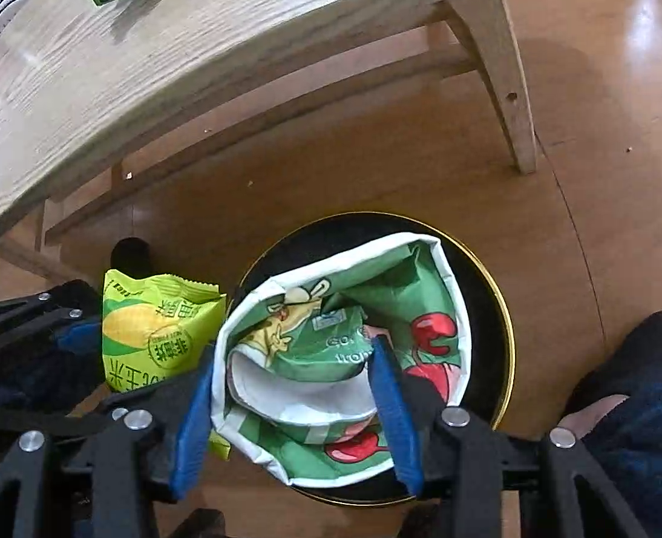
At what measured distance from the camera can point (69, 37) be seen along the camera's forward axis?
0.661ft

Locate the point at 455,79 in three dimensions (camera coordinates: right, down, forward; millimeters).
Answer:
(223, -323, 557)

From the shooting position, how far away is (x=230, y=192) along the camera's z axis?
2.142 ft

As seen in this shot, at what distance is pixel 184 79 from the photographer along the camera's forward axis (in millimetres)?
139

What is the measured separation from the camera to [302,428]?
114 mm

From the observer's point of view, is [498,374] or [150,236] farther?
[150,236]

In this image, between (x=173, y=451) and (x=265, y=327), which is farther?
(x=265, y=327)

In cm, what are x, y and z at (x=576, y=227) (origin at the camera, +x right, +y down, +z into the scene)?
(36.7, -5.7, 46.2)

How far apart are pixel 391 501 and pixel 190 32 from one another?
33.4cm

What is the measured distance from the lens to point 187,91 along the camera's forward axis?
0.476ft

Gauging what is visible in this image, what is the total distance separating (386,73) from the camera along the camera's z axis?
0.349 metres

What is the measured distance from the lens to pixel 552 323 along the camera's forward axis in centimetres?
45.4

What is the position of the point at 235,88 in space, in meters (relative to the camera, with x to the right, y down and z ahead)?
(-0.043, -0.084, 0.155)

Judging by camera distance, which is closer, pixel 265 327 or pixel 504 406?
pixel 265 327

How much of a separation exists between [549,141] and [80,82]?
0.606 meters

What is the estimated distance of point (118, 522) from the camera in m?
0.043

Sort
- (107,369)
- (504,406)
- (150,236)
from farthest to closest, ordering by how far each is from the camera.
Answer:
1. (150,236)
2. (504,406)
3. (107,369)

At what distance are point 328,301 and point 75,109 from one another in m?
0.185

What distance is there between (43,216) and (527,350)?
0.801 meters

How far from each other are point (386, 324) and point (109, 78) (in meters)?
0.190

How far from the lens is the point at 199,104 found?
158 mm

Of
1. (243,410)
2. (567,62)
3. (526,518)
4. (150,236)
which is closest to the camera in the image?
(526,518)

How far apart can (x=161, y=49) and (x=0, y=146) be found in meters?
0.207
